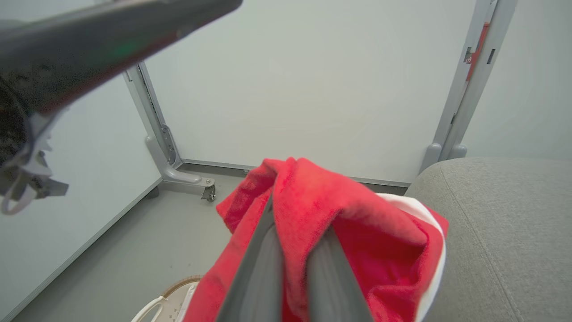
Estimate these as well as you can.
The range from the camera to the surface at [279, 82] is 70.8 centimeters.
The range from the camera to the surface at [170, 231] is 77.4 centimeters.
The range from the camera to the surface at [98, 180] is 64.8 centimeters.
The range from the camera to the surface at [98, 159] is 64.4 centimeters.
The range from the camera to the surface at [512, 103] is 57.3 centimeters.
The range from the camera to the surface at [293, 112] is 75.3 centimeters.
